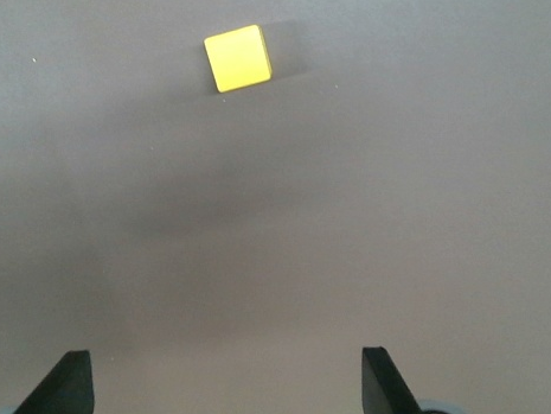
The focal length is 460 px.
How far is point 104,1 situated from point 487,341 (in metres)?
0.573

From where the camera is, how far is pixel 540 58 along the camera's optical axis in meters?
0.447

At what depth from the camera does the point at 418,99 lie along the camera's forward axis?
464 millimetres

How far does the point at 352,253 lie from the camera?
52.8 cm

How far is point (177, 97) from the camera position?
0.469 m

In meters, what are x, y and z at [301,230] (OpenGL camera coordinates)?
(0.029, -0.026, -0.519)

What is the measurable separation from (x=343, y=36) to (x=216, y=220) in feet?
0.776

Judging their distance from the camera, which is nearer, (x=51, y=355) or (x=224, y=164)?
(x=224, y=164)

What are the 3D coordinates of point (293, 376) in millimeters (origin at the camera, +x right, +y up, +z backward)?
(22, -216, -593)

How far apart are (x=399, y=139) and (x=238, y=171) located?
173 millimetres

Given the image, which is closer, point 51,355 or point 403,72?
point 403,72

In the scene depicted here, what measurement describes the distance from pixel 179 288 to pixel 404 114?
0.324 meters

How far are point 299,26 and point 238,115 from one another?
0.349 ft

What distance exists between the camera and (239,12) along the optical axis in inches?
17.21

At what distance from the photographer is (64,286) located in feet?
1.816

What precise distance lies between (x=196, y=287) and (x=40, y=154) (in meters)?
0.232

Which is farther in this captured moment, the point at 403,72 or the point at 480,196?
the point at 480,196

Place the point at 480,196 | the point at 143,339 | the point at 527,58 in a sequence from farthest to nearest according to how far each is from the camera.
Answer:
the point at 143,339 → the point at 480,196 → the point at 527,58

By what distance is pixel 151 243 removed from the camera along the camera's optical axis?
1.739 ft

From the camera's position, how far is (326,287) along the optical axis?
1.788 feet

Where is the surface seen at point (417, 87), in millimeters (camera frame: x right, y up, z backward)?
(142, 120, -459)

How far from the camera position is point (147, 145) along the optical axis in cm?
48.8

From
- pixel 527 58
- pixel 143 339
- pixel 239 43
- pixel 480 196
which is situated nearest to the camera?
pixel 239 43
